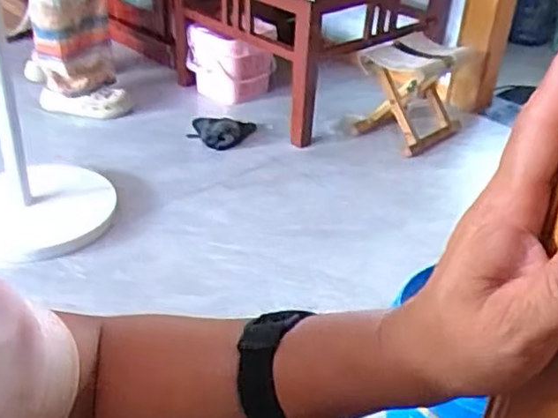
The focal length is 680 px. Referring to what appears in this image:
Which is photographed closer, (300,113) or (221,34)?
(221,34)

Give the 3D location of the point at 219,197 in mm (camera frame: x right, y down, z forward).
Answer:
(-136, -25, 1539)

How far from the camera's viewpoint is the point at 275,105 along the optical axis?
1805 millimetres

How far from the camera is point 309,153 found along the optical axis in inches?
70.60

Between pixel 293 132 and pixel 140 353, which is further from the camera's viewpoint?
pixel 293 132

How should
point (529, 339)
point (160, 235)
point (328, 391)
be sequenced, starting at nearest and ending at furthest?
point (529, 339)
point (328, 391)
point (160, 235)

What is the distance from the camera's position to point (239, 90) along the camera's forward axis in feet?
5.970

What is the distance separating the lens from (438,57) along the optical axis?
1860 mm

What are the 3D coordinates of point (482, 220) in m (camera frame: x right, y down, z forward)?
(0.071, 0.004, 0.237)

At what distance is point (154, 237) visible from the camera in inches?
54.12

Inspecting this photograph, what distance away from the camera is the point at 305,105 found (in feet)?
5.949

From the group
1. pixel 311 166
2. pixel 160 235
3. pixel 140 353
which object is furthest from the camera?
pixel 311 166

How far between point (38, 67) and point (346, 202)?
774mm

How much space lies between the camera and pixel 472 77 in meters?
2.123

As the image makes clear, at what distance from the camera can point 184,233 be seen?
55.53 inches

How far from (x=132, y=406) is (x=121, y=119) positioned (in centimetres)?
130.6

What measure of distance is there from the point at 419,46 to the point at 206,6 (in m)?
0.638

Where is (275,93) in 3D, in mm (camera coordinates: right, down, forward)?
(-8, -310, 1817)

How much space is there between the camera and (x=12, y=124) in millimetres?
1253

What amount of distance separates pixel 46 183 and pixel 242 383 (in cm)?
106.9

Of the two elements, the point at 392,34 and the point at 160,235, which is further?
the point at 392,34

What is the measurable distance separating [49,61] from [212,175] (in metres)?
0.435

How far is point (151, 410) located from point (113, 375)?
2.7 cm
